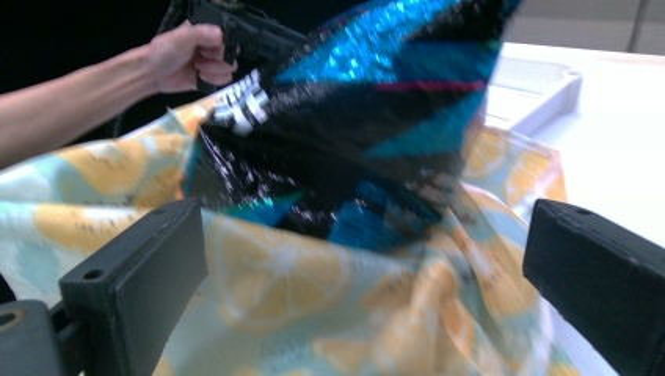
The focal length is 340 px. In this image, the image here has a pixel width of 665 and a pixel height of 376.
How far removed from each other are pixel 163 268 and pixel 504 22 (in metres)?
0.10

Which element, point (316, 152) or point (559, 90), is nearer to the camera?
point (316, 152)

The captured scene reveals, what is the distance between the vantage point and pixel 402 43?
0.329ft

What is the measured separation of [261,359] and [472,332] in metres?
0.07

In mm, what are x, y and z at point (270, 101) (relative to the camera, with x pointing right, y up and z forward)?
(-21, 30, 118)

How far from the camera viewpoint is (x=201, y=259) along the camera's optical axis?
93 mm

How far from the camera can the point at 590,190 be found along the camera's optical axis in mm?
251

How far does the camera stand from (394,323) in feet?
0.34

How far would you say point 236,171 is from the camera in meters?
0.13

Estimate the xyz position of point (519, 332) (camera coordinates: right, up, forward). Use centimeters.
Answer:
(6.2, -4.8, 11.2)

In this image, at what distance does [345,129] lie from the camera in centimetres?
11.4

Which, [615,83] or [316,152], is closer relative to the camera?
[316,152]

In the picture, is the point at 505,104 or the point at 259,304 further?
the point at 505,104

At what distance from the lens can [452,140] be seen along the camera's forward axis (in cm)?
11.7

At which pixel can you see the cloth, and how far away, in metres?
(314, 306), 0.113 metres

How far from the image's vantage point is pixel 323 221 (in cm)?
13.2

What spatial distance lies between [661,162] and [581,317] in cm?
27.1

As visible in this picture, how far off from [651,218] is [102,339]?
0.975 feet
